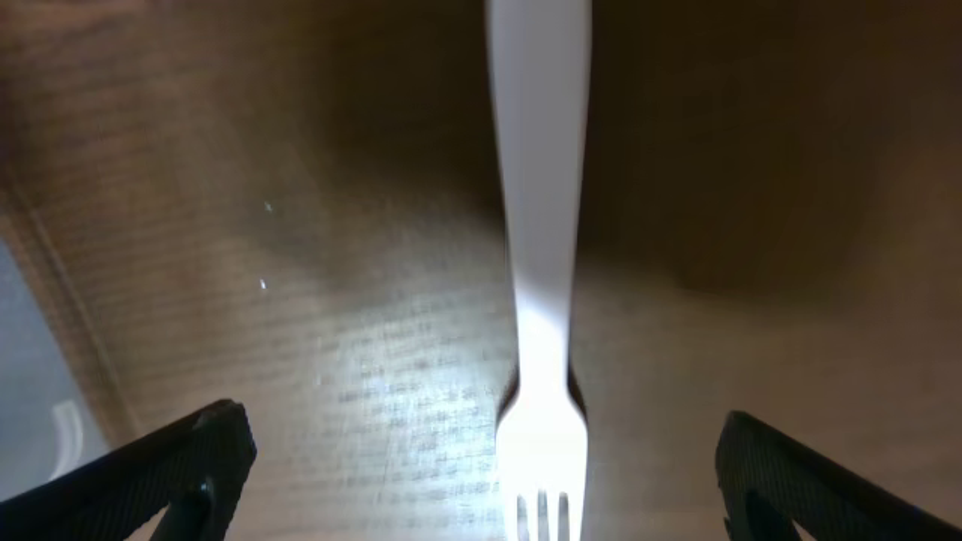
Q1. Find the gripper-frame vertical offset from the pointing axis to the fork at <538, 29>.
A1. Up 0.075 meters.

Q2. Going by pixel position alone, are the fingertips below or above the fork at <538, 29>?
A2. Below.

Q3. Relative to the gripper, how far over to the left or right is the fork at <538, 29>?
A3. Right 0.014 meters.

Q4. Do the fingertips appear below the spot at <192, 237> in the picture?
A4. Yes.

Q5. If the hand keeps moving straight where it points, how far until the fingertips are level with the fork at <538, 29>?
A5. 0.052 meters.

